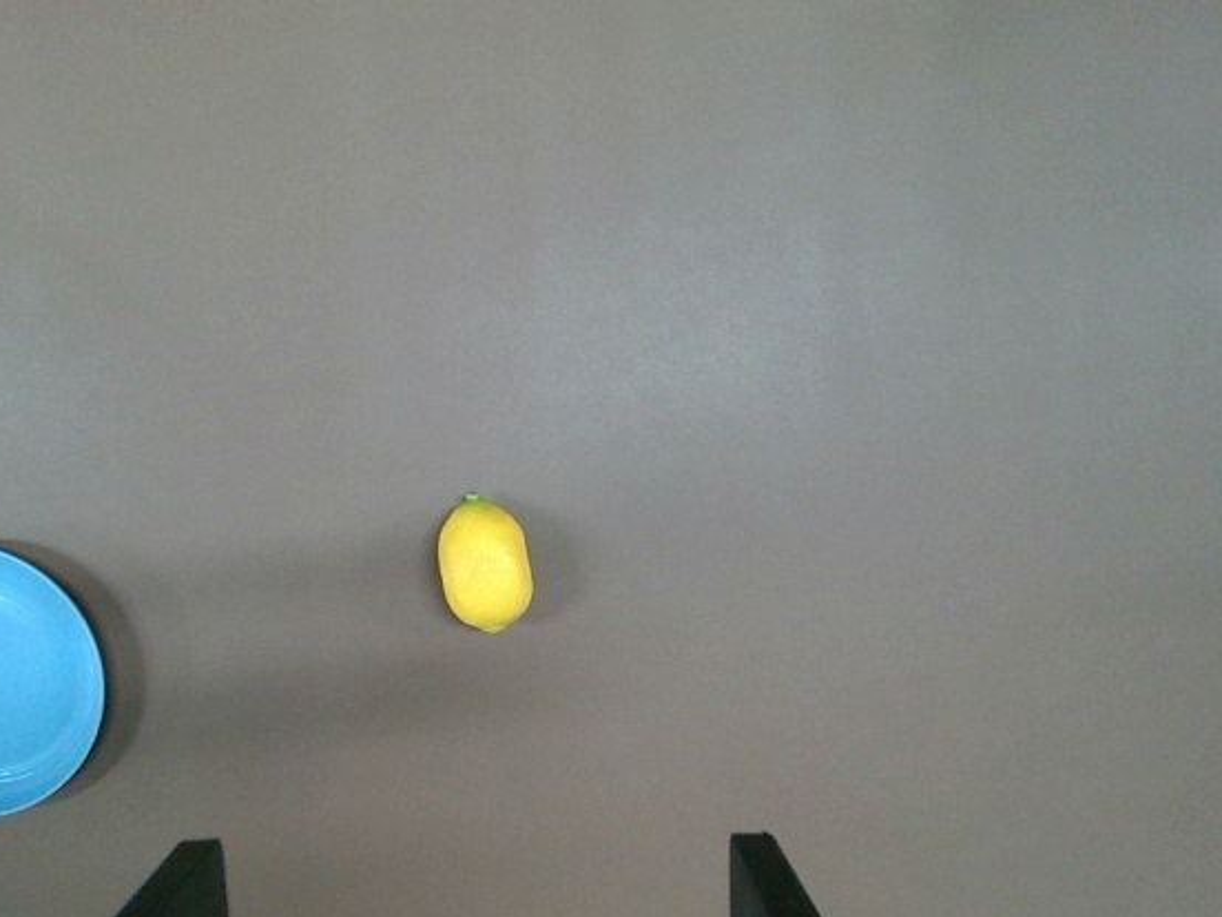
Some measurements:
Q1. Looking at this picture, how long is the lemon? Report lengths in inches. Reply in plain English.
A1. Lengthwise, the lemon comes in at around 3.6 inches.

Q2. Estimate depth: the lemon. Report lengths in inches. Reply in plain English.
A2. The camera is separated from the lemon by 21.8 inches.

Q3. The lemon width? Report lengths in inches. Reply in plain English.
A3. To fit around the lemon, the fingers should spread 2.2 inches.

